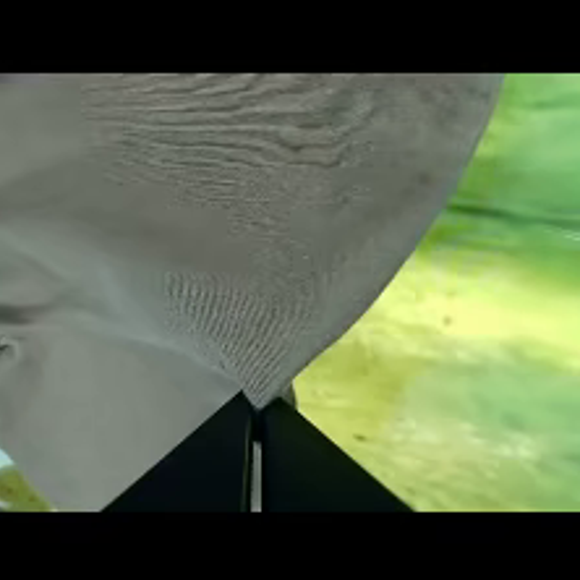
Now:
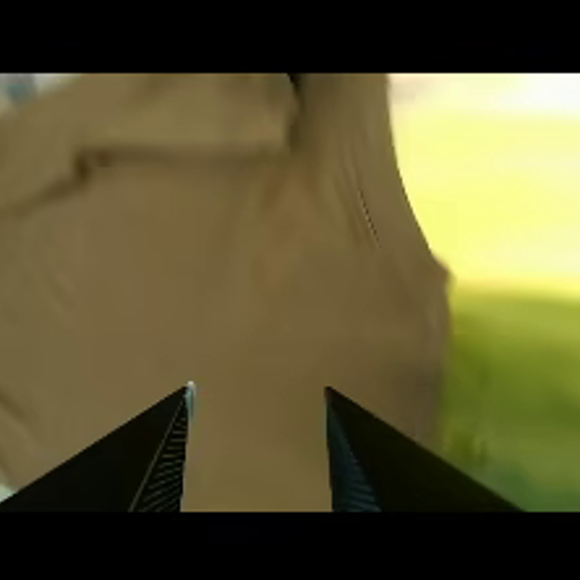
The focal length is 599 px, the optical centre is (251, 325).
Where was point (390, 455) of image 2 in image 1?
on the gripper
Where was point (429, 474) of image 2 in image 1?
on the gripper
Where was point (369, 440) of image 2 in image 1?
on the gripper
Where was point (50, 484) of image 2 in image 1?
on the gripper
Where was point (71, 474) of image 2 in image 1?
on the gripper
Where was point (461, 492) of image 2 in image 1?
on the gripper
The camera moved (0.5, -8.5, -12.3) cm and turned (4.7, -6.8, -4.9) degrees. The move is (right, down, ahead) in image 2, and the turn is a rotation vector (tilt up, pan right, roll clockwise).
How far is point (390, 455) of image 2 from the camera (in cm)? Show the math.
Same point in image 1: it moves with the camera, so can't triangulate
Estimated depth ≈ 14.9 cm
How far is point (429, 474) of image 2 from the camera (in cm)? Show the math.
Same point in image 1: it moves with the camera, so can't triangulate
Estimated depth ≈ 14.0 cm
